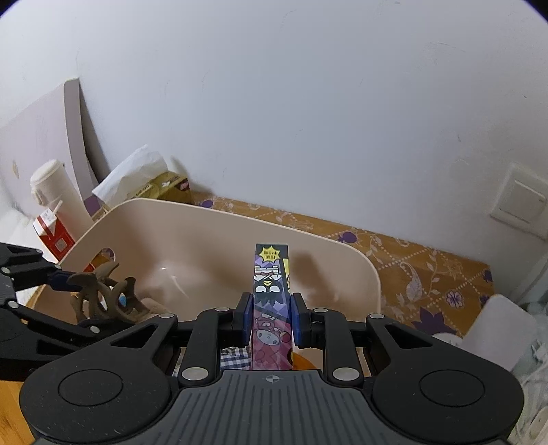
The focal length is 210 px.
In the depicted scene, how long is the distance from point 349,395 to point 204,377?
0.042 m

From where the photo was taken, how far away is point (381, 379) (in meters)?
0.046

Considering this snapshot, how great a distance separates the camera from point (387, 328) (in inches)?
3.00

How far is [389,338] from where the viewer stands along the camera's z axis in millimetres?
66

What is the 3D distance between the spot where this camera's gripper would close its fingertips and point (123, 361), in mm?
97

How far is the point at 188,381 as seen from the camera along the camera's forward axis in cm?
4.8

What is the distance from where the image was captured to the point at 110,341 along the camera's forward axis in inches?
2.24

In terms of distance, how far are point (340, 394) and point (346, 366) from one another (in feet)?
0.040

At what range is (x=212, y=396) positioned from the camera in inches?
1.69

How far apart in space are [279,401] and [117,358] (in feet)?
0.179

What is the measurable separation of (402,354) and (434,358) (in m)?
0.013

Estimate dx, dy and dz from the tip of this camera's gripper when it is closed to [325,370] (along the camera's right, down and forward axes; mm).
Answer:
(15, 6, -74)

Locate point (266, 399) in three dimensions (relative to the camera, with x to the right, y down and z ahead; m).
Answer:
(-0.002, 0.044, 0.043)

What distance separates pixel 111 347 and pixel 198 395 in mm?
41

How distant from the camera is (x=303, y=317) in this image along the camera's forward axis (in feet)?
0.309

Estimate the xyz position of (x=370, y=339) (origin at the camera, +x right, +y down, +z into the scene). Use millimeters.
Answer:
(41, 45, 75)

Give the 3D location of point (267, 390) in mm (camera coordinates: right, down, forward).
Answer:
(-2, 43, 47)

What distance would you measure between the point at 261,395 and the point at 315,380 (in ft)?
0.054

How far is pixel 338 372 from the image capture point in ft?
0.172

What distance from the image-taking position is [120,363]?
0.046 m
